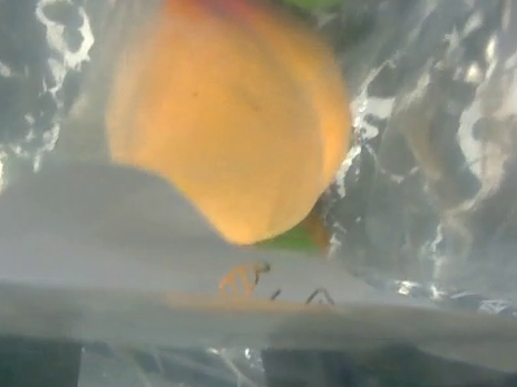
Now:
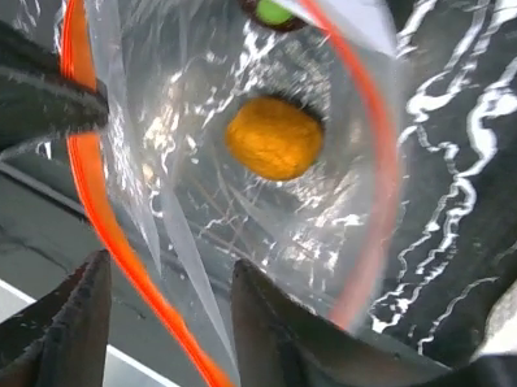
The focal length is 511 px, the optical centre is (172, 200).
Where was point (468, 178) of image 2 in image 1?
[460, 217]
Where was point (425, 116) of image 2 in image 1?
[375, 128]
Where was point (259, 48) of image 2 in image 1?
[72, 47]
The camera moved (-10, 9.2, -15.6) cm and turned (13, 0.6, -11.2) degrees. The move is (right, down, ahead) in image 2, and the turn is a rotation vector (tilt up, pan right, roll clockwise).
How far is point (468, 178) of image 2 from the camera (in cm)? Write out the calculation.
Match in image 1: (460, 217)
Lens distortion: small
Corrected for the turn = (460, 217) rotated by (-13, -0.6, 11.2) degrees = (446, 393)
Shift in y = 393 - 178 = 215 px
Pixels from centre = 393 - 200 = 193 px
Depth = (focal length * move down - pixels from centre * move ahead) / shift = (511 * 9.2 - 193 * (-15.6)) / 215 = (4701.2 - (-3010.8)) / 215 = 7712 / 215 = 35.9 cm
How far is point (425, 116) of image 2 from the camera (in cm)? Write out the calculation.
Match in image 1: (375, 128)
Lens distortion: small
Corrected for the turn = (375, 128) rotated by (-13, -0.6, 11.2) degrees = (368, 284)
Shift in y = 284 - 116 = 168 px
Pixels from centre = 284 - 200 = 84 px
Depth = (focal length * move down - pixels from centre * move ahead) / shift = (511 * 9.2 - 84 * (-15.6)) / 168 = (4701.2 - (-1310.4)) / 168 = 6011.6 / 168 = 35.8 cm
